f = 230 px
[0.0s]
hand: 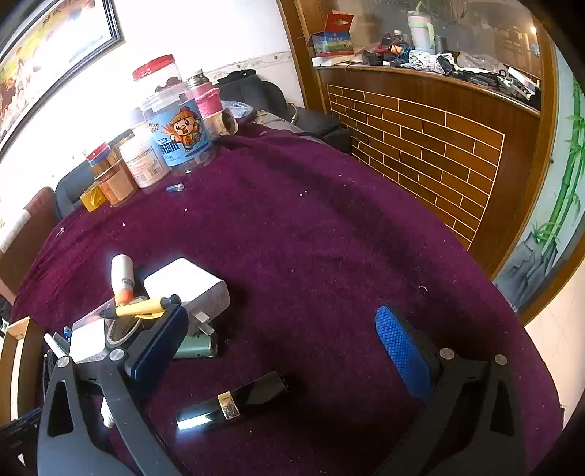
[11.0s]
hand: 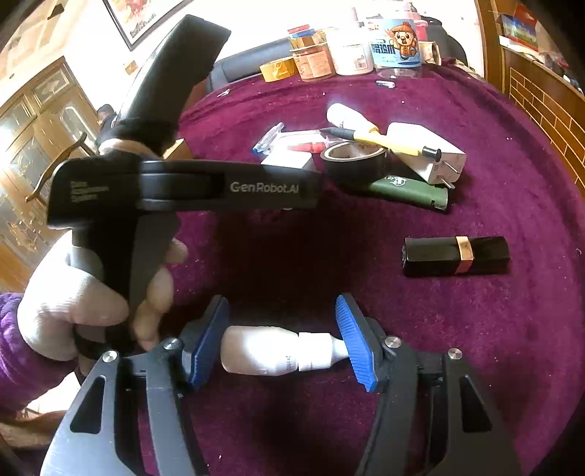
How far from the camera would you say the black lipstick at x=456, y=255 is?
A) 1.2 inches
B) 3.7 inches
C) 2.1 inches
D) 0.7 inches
B)
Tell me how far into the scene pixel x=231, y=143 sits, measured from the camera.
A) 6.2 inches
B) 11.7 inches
B)
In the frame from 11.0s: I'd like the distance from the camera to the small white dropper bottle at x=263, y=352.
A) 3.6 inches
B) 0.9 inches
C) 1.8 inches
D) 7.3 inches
A)
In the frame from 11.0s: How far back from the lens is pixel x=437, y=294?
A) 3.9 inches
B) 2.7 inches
A)
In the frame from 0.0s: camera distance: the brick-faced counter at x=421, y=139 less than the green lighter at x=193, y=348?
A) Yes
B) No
B)
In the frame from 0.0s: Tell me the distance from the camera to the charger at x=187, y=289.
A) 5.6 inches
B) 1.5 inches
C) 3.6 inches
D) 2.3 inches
A)
